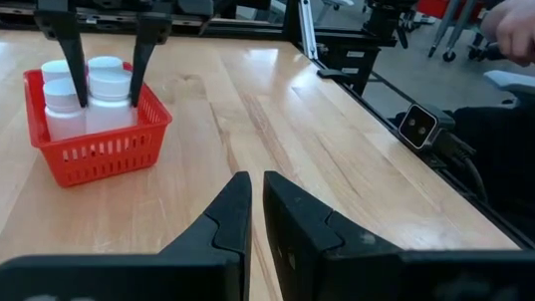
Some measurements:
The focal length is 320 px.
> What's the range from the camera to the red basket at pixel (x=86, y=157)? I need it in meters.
0.27 m.
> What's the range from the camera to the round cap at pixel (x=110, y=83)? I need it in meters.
0.29 m.
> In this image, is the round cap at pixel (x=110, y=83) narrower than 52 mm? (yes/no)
Yes.
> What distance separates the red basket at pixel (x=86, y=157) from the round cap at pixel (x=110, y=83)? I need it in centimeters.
7 cm.
